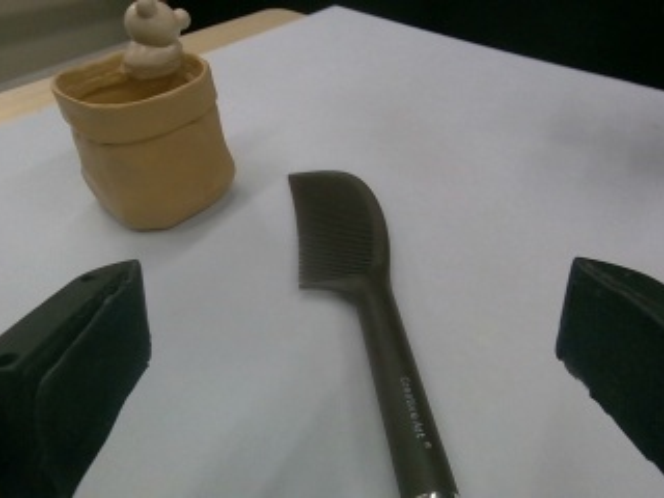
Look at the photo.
[request] Calculate the distance from the surface at column 125, row 119 to the surface at column 268, row 297. Report lengths in centimeters.
[reply] roughly 10.7 centimeters
[request] How much distance lies between the surface at column 150, row 57 and the surface at column 530, row 252, point to point (centimeters)?
[reply] 23.7 centimeters
[request] From the camera's point of view, which is nearer: the surface at column 469, row 465 or the surface at column 268, row 297?
[reply] The surface at column 469, row 465 sits closer.
[request] Measure the straight-line distance from the surface at column 469, row 465 to the surface at column 503, row 447. Report lengths in centimeters.
[reply] That's roughly 1.7 centimeters.
[request] Is the surface at column 503, row 447 out past 10 centimeters from the camera?
[reply] yes
[request] What distance is the surface at column 125, row 119 from the camera at (centimeters)?
[reply] Maybe 20.0 centimeters.
